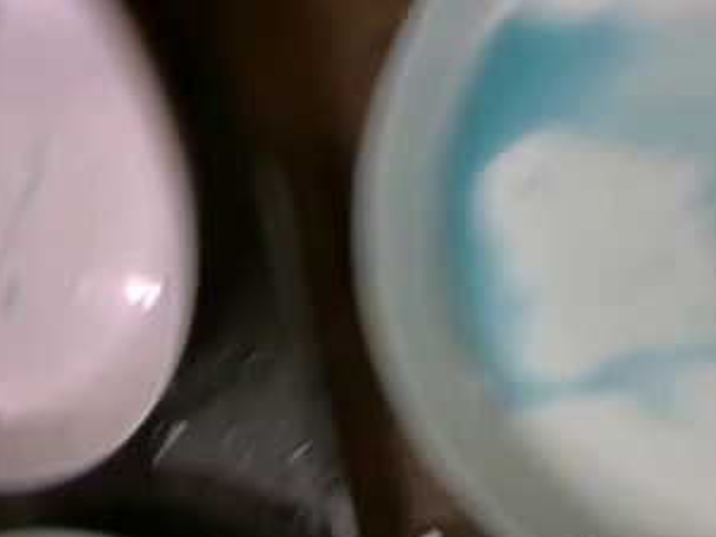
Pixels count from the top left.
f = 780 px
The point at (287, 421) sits 21.2 cm from the camera.
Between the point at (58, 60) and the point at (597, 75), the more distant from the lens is the point at (58, 60).
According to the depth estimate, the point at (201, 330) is 21.3 cm from the camera.
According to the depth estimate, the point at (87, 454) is 22.2 cm from the camera.
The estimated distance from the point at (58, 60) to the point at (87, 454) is 10.7 cm.
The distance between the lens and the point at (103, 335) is 22.0 cm.
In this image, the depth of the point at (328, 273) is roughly 19.7 cm.
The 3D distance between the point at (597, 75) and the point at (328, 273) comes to 8.0 cm.
